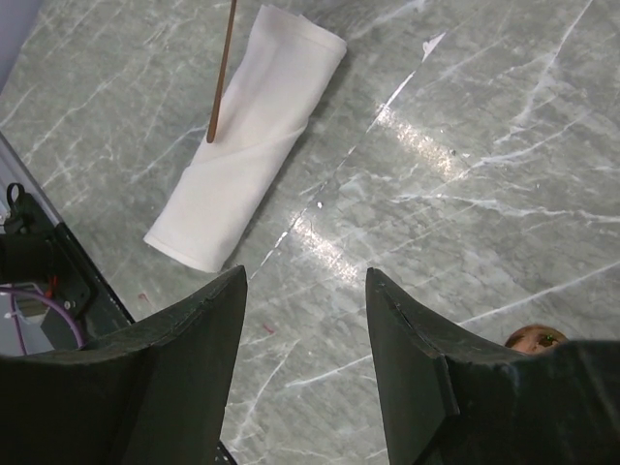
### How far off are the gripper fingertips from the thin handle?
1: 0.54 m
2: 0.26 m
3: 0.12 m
2

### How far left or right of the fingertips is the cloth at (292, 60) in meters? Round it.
0.02 m to the left.

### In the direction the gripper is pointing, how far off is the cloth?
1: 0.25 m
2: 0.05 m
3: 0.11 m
1

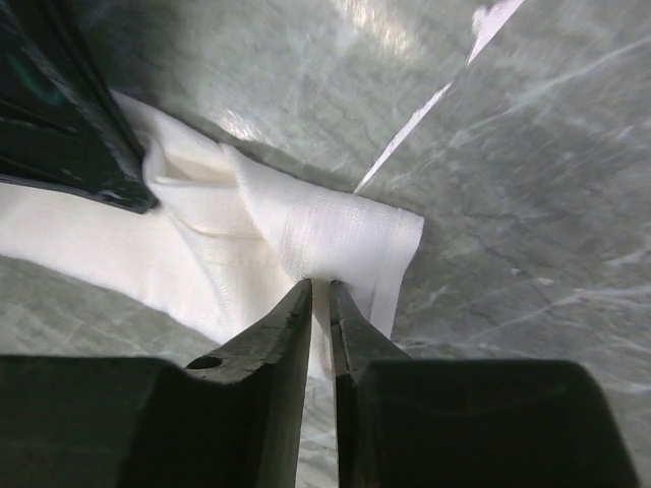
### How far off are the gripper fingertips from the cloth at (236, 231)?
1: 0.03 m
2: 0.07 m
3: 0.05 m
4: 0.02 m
3

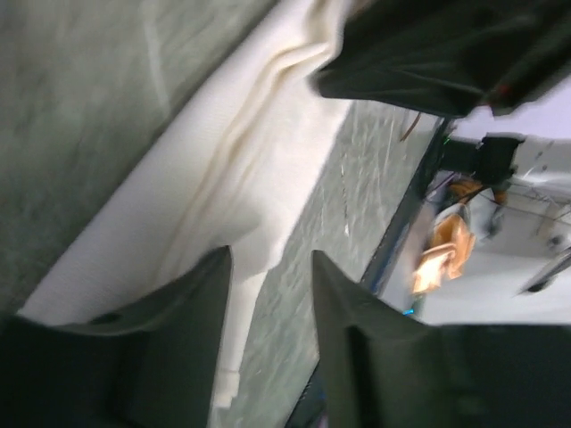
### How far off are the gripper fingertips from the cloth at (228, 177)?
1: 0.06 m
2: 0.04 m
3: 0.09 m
2

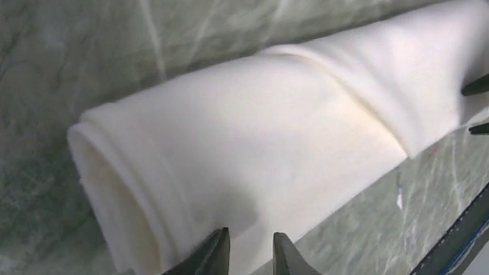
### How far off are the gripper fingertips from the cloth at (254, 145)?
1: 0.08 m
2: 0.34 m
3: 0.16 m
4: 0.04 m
4

